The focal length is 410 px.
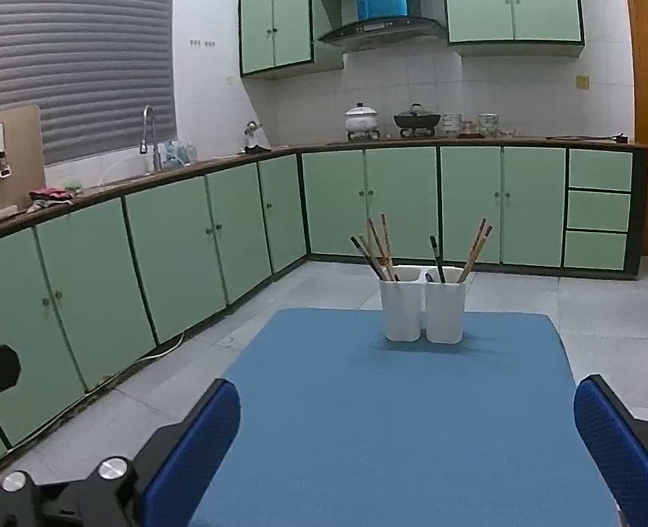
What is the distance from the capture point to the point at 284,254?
265.3 cm

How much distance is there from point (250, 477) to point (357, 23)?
2.530m

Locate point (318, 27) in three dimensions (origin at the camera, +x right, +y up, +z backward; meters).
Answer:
(-0.103, 1.628, -2.537)

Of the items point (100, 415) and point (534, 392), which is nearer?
point (534, 392)

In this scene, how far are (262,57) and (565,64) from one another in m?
2.110

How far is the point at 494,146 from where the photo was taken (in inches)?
81.18

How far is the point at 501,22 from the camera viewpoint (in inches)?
73.89

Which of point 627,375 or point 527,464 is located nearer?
point 527,464

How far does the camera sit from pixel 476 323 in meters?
0.756

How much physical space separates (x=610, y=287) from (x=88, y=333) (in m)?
2.554

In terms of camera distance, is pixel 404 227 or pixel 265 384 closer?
pixel 265 384

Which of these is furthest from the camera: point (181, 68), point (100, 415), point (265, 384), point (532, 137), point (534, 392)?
point (181, 68)

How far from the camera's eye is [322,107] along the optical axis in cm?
308.8

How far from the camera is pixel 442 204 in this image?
7.652 feet

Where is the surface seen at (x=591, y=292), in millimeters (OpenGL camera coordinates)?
(1406, -159, -1855)

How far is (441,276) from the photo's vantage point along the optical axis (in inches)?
28.48

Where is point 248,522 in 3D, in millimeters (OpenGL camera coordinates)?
(-99, -287, -394)

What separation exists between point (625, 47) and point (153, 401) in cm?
326.4

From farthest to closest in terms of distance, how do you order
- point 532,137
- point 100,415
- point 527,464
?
point 532,137, point 100,415, point 527,464

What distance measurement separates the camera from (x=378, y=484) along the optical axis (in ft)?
1.405

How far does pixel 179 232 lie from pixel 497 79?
217.7 centimetres

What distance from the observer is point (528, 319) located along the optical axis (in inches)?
29.06

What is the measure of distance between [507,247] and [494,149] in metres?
0.577
